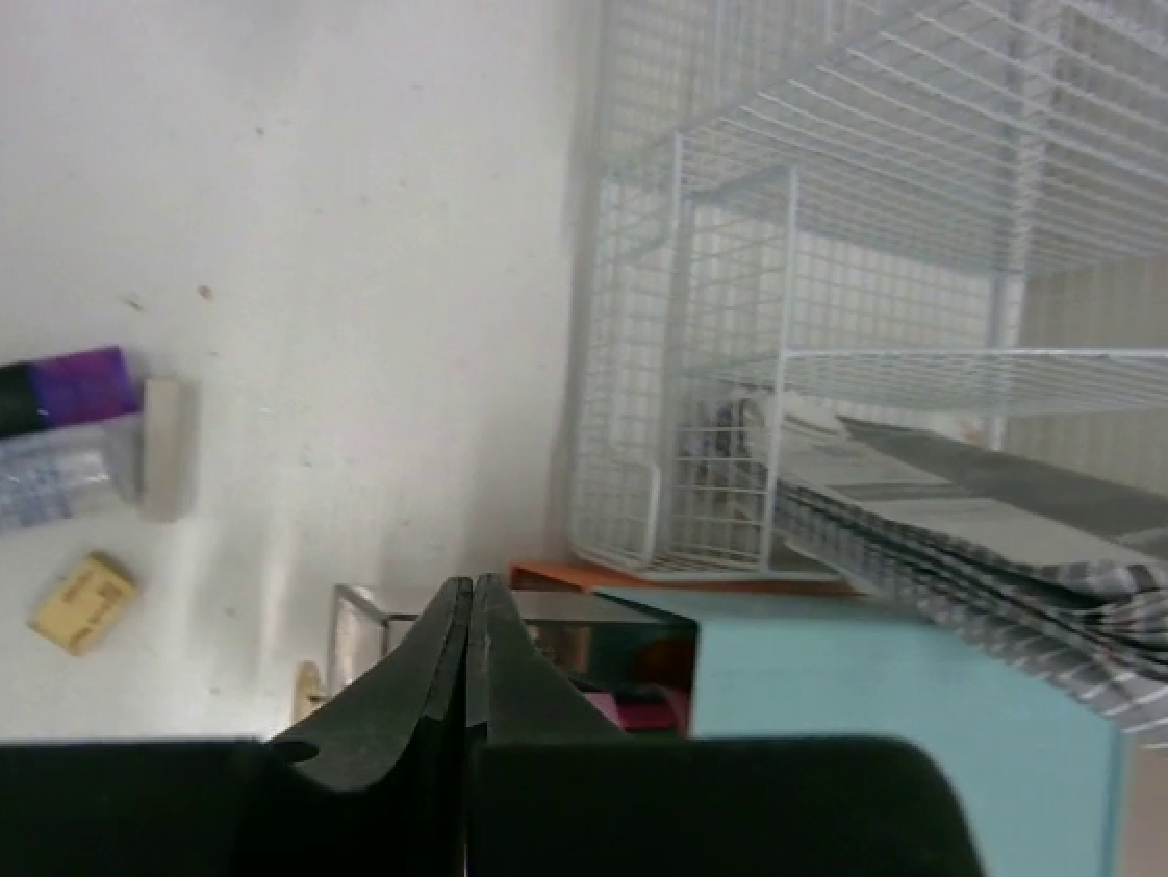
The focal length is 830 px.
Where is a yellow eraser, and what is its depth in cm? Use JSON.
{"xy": [92, 598], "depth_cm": 30.3}
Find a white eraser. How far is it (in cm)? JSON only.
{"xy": [165, 396], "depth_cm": 30.7}
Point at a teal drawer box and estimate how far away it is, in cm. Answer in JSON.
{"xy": [785, 663], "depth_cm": 26.5}
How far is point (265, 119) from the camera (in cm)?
33.4
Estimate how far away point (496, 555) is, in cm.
38.3
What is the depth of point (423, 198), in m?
0.36
